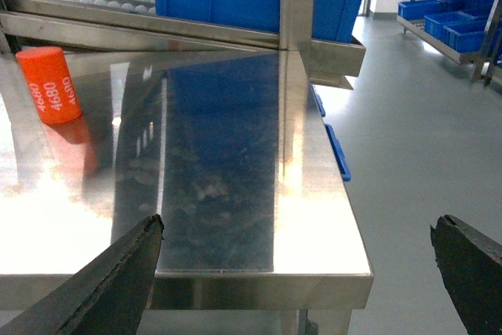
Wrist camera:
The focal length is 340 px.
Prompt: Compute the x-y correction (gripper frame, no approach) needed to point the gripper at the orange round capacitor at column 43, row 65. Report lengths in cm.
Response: left 26.3 centimetres, then down 3.6 centimetres

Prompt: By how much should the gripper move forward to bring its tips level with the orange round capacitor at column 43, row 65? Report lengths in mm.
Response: 289 millimetres

